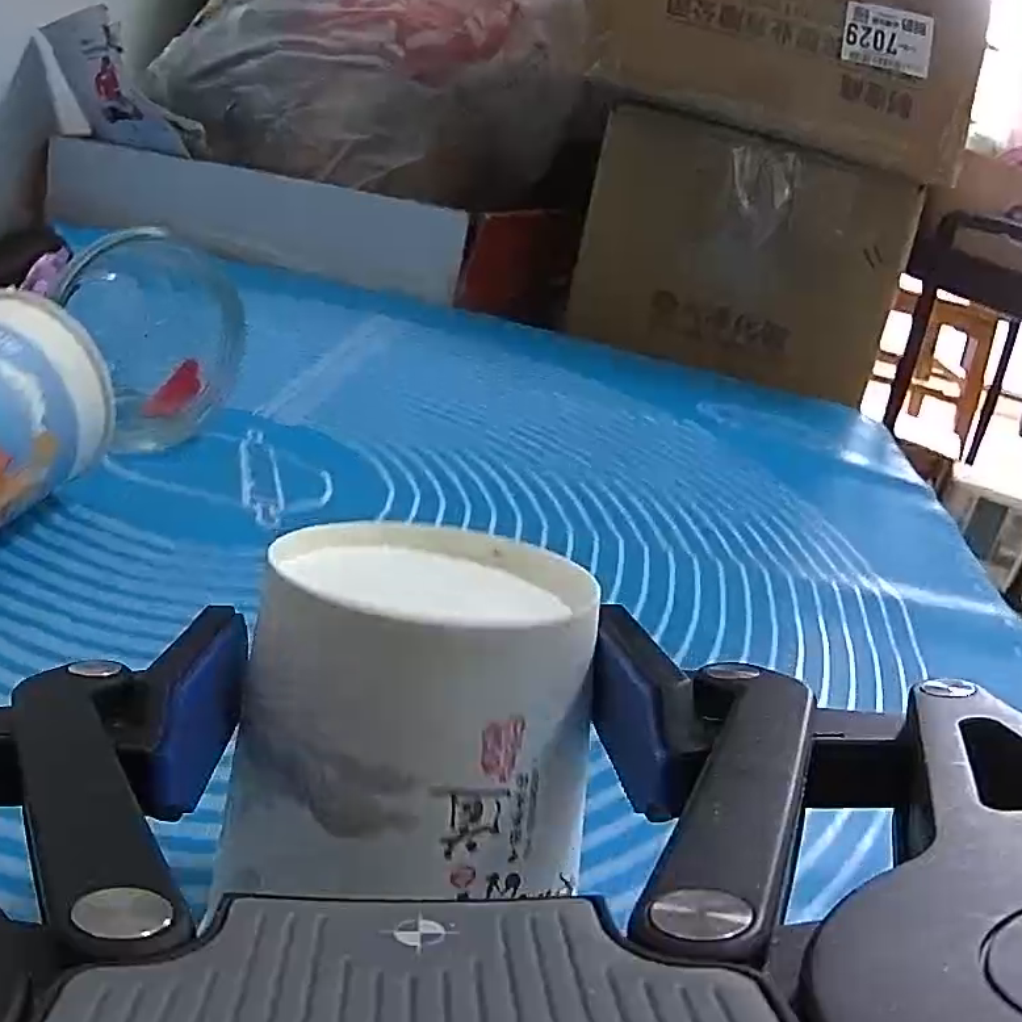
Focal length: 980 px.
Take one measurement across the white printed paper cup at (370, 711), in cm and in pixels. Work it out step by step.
Actual size ≈ 4.3 cm
Edges: (243, 703), (589, 726)
Size in pixels = √((589 − 243)² + (726 − 703)²) = 347 px
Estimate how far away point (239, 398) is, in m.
0.431
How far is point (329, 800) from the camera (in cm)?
11.0
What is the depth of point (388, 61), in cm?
71.0
